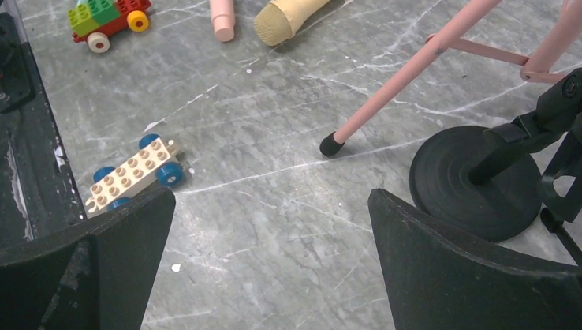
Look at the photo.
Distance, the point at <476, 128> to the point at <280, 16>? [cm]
Approximately 24.6 centimeters
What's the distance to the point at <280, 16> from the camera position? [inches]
Approximately 15.5 inches
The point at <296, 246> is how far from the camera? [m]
Approximately 0.344 meters
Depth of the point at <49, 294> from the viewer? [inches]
Approximately 2.9 inches
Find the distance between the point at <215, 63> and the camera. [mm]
Approximately 440 millimeters
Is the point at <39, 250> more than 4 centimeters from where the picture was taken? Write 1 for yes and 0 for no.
1
